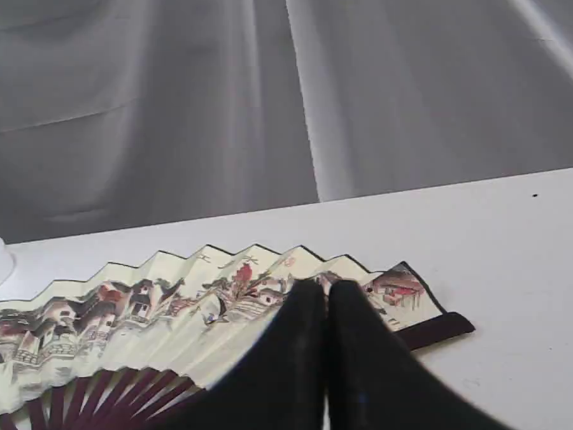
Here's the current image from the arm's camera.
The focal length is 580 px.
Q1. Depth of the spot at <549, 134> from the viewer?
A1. 0.990 metres

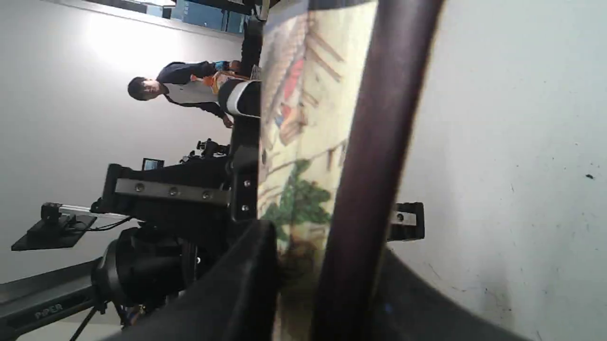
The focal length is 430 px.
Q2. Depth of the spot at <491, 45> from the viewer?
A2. 0.299 metres

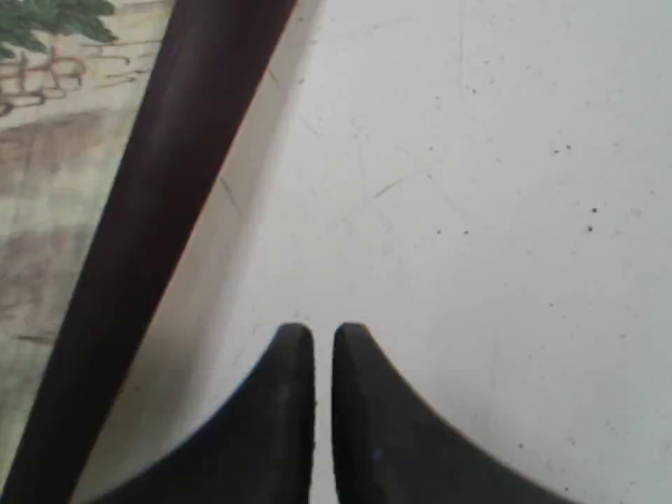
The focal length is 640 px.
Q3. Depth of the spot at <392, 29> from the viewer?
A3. 0.143 metres

